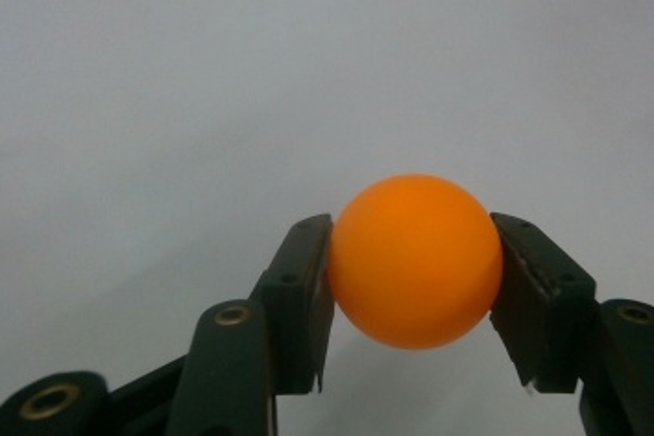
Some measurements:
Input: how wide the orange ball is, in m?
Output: 0.035 metres
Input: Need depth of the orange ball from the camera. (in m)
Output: 0.069 metres
